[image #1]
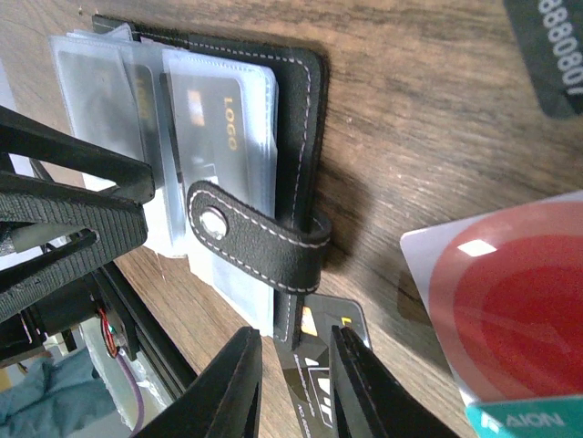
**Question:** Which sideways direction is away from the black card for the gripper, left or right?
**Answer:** Left

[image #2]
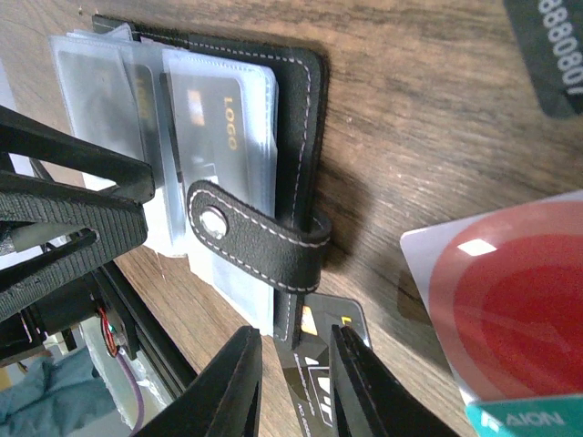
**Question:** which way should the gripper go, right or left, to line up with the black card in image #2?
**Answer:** Right

